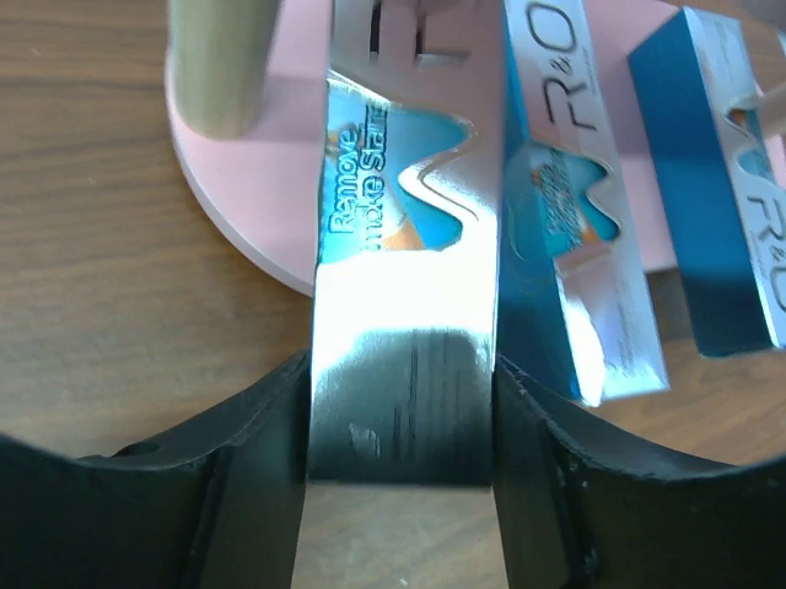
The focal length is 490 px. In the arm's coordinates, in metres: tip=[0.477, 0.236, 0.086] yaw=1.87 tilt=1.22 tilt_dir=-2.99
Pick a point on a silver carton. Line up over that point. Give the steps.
Silver carton: pixel (405, 282)
Spot straight below the gripper: (398, 360)
Gap right in the picture ≈ -0.012 m
Gap up in the picture ≈ 0.012 m
Picture right, in the arm's axes = (cos(yaw), sin(yaw)) = (cos(1.87), sin(1.87)) = (-0.295, 0.956)
Picture up, in the arm's axes = (-sin(yaw), cos(yaw)) = (-0.956, -0.295)
Move = gap right × picture right + gap up × picture up = -0.012 × (-0.295, 0.956) + 0.012 × (-0.956, -0.295) = (-0.008, -0.015) m
Target = tip + move = (0.477, 0.236) + (-0.008, -0.015) = (0.469, 0.221) m
Length of the move = √((-0.008)² + (-0.015)²) = 0.017 m
Already lined up (within 0.02 m)? 0.017 < 0.02, so yes
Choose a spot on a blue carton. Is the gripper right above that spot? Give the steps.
Blue carton: pixel (566, 222)
Spot straight below the gripper: (398, 360)
Gap right in the picture ≈ 0.070 m
Gap up in the picture ≈ 0.059 m
Picture right, in the arm's axes = (cos(yaw), sin(yaw)) = (cos(1.87), sin(1.87)) = (-0.295, 0.956)
Picture up, in the arm's axes = (-sin(yaw), cos(yaw)) = (-0.956, -0.295)
Move = gap right × picture right + gap up × picture up = 0.070 × (-0.295, 0.956) + 0.059 × (-0.956, -0.295) = (-0.077, 0.050) m
Target = tip + move = (0.477, 0.236) + (-0.077, 0.050) = (0.400, 0.286) m
Length of the move = √((-0.077)² + 0.050²) = 0.092 m
Lined up (within 0.02 m)? 0.092 ≥ 0.02, so no
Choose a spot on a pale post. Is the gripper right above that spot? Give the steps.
Pale post: pixel (221, 61)
Spot straight below the gripper: (398, 360)
Gap right in the picture ≈ -0.062 m
Gap up in the picture ≈ 0.087 m
Picture right, in the arm's axes = (cos(yaw), sin(yaw)) = (cos(1.87), sin(1.87)) = (-0.295, 0.956)
Picture up, in the arm's axes = (-sin(yaw), cos(yaw)) = (-0.956, -0.295)
Move = gap right × picture right + gap up × picture up = -0.062 × (-0.295, 0.956) + 0.087 × (-0.956, -0.295) = (-0.065, -0.085) m
Target = tip + move = (0.477, 0.236) + (-0.065, -0.085) = (0.412, 0.151) m
Length of the move = √((-0.065)² + (-0.085)²) = 0.107 m
Lined up (within 0.02 m)? 0.107 ≥ 0.02, so no
